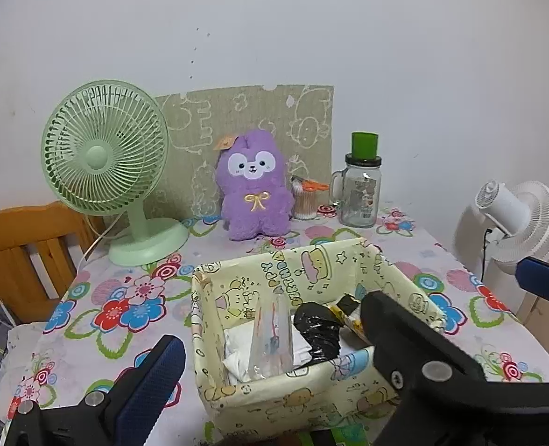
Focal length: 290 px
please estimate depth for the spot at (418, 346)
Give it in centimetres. Depth: 6.6 cm.
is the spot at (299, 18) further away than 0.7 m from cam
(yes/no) No.
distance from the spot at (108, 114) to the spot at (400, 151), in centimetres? roughly 63.7 cm
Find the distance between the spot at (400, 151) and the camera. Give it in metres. Depth: 0.661 m.
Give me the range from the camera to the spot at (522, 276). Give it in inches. Maybe 4.5 in.
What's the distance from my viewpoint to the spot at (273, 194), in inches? Estimated at 21.1 in.
